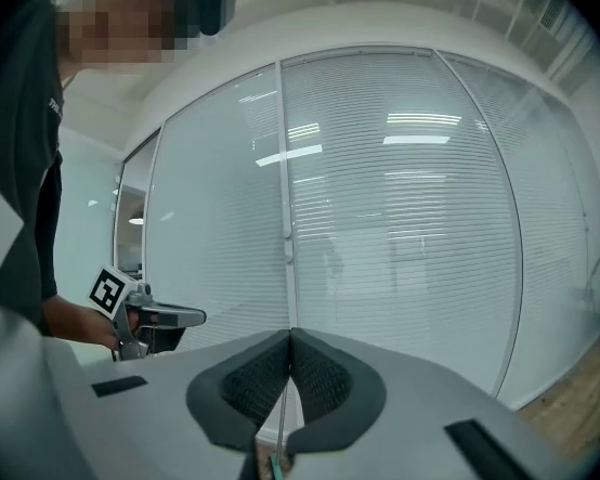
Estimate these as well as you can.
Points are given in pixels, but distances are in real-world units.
The straight-line distance between pixel 305,224 and pixel 347,130 is 46 cm.
Pixel 349,106 appears at a camera distance of 65 cm.
Taking depth into account, pixel 349,106 and pixel 171,220 are 116 cm apart.
